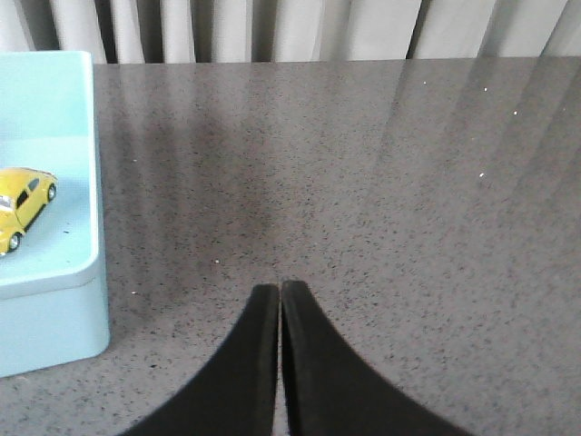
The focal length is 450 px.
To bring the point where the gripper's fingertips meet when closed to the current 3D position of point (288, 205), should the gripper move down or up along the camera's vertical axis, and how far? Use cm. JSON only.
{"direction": "up", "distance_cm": 2.7}

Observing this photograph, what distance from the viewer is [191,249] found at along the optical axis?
0.418 meters

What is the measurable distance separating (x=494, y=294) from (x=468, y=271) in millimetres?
31

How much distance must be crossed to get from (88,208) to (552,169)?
1.840 ft

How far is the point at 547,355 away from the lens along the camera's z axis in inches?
14.80

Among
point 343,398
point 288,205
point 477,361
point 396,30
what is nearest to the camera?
point 343,398

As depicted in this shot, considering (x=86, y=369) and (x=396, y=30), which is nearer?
(x=86, y=369)

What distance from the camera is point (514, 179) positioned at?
562mm

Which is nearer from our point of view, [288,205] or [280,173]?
[288,205]

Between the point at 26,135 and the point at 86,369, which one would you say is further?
the point at 26,135

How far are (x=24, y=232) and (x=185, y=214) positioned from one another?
0.139 metres

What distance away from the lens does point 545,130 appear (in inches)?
26.13

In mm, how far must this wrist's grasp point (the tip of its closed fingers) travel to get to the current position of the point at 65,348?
257

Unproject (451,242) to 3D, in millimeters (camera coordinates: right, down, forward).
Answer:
(167, 45, 466)

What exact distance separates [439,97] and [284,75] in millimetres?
247

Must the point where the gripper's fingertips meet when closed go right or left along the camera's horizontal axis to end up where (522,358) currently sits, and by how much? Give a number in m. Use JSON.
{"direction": "right", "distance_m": 0.191}

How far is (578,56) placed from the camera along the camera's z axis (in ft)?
2.862

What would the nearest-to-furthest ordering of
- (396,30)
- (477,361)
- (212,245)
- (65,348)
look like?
(65,348) < (477,361) < (212,245) < (396,30)

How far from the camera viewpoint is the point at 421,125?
0.637 metres

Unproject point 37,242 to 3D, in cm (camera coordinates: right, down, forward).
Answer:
(-22.5, 3.8, 40.2)

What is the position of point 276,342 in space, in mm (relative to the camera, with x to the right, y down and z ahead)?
(-3, 28, 87)

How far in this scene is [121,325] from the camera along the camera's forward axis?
35.1 centimetres

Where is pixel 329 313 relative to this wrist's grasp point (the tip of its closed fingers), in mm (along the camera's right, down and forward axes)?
(34, 64, 265)

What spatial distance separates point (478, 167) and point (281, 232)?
0.288m

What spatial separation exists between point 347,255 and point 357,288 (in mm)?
40

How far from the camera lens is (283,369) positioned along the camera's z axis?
4.14 inches

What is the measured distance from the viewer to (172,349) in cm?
34.1
